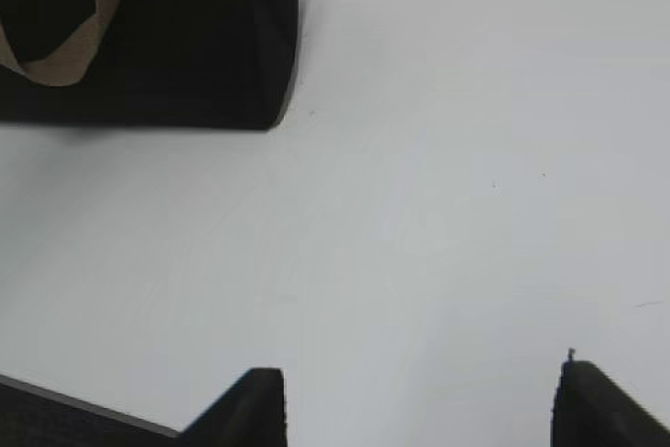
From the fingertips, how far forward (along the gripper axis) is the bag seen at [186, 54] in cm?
about 32.7 centimetres
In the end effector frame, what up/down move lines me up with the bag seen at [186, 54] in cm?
up: 3.1 centimetres
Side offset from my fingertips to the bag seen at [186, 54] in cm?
left: 13.7 centimetres
